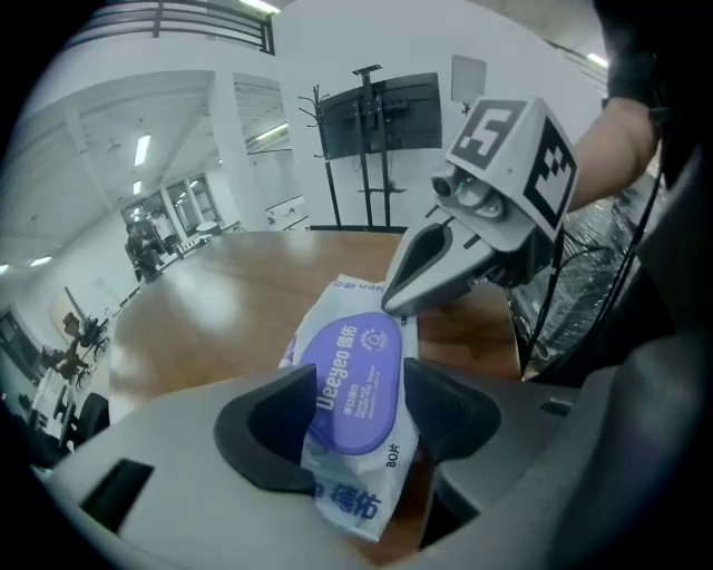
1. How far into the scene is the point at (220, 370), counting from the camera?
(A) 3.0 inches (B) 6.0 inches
B
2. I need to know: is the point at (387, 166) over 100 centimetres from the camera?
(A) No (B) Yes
B
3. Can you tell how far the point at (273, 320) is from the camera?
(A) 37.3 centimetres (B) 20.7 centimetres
B
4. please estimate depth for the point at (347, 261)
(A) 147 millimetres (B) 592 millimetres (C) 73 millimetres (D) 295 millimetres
D
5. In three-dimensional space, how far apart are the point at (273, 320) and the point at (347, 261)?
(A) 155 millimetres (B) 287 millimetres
A
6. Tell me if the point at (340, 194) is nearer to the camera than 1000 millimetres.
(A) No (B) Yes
A
